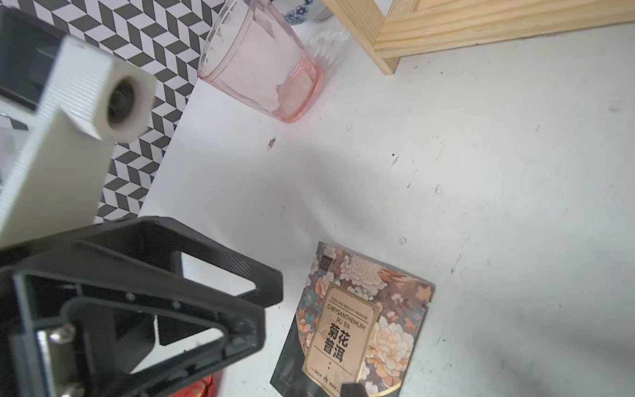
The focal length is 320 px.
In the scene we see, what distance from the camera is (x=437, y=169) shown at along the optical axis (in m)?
0.162

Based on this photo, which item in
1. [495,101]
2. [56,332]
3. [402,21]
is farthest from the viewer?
[402,21]

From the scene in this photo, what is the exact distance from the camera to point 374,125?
0.653 ft

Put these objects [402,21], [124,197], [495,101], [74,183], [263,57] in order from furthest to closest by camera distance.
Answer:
[124,197] → [263,57] → [402,21] → [495,101] → [74,183]

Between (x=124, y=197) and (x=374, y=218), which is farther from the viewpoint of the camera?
(x=124, y=197)

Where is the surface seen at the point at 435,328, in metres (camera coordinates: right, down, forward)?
(0.051, 0.053, 0.137)

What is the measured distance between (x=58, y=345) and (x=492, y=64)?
216 millimetres

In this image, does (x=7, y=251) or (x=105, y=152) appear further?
(x=105, y=152)

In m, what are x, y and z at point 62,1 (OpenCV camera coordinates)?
(-0.364, -0.260, 0.438)

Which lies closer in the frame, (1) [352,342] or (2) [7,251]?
(2) [7,251]

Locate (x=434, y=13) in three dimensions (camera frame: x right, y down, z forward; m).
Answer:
(0.059, -0.087, 0.169)

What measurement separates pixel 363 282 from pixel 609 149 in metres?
0.109

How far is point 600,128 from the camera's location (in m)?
0.125

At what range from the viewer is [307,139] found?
24.1 cm

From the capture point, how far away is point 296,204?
0.223 m

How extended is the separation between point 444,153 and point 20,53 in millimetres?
183

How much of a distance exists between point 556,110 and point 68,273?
0.194 m

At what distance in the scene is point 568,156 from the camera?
5.04 inches

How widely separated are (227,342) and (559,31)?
17.3 cm

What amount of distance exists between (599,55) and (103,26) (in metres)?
0.586

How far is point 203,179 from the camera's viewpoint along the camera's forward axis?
343 mm

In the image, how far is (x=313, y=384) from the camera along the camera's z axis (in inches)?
6.53

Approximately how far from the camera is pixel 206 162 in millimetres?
353
